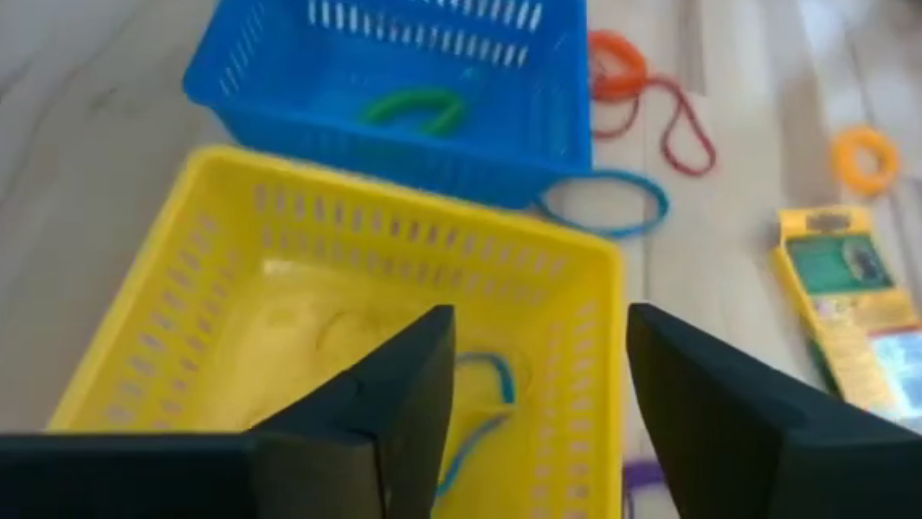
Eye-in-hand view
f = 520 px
Camera frame vertical offset sign from the gripper axis for the blue bin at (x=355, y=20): Up.
the yellow basket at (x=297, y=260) distance along gripper axis: 0.10 m.
the blue bin sideways correction: Left by 0.09 m.
